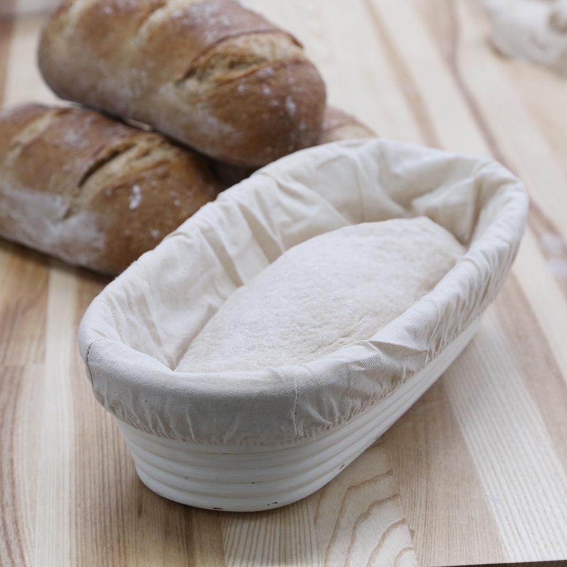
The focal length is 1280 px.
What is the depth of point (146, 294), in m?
0.611
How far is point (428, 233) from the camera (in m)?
0.681
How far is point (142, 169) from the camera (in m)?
0.745
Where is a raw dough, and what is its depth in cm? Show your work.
Location: (324, 296)
Opposite edges: (176, 369), (451, 235)
Span in the image = sqrt((451 - 176)^2 + (369 - 235)^2) = 306 px
Actual span: about 15.0 cm
Distance from the camera = focal length * actual span / span in the image = 1280 * 15.0 / 306 = 62.7 cm
